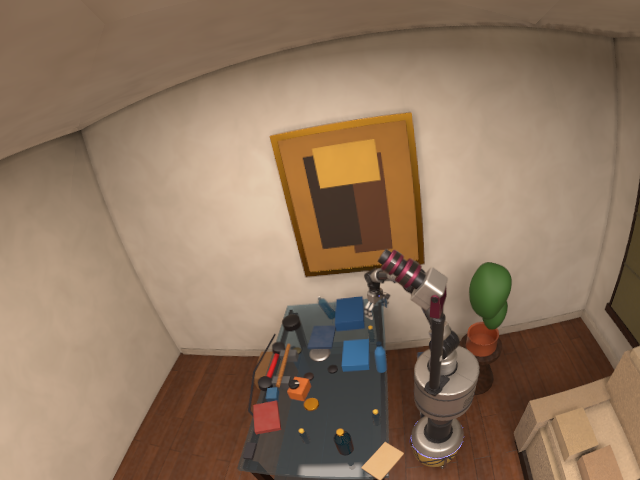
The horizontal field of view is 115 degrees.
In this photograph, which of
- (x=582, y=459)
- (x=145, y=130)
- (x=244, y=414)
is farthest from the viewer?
(x=244, y=414)

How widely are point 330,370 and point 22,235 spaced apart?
2.535m

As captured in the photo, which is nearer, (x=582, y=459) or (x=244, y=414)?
(x=582, y=459)

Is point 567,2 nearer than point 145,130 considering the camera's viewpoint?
Yes

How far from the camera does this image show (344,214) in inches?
93.38

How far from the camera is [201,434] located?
243.2 cm

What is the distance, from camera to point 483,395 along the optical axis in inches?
88.88

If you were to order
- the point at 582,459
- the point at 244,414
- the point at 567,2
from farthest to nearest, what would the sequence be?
the point at 244,414, the point at 582,459, the point at 567,2

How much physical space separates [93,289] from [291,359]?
1.917 metres

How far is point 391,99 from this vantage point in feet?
6.511

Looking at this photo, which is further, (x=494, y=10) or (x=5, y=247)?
(x=5, y=247)

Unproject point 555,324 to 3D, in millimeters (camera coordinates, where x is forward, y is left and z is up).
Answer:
(2647, -2487, -892)

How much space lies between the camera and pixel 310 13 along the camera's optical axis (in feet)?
3.552

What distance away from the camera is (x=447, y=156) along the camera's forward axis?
211.4cm

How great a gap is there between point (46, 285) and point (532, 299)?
14.131ft

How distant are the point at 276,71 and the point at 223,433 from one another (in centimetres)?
300.4

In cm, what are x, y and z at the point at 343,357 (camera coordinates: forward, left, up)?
(206.3, -16.0, -79.8)

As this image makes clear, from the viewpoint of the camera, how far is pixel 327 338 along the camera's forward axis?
2.300 metres

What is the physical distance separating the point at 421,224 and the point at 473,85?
43.46 inches

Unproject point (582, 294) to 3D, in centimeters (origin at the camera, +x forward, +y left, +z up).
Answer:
(248.9, -272.1, -56.5)

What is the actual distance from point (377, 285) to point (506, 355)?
1.889m

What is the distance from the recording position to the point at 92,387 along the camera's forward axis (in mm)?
2110

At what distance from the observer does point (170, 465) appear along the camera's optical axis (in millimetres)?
2123
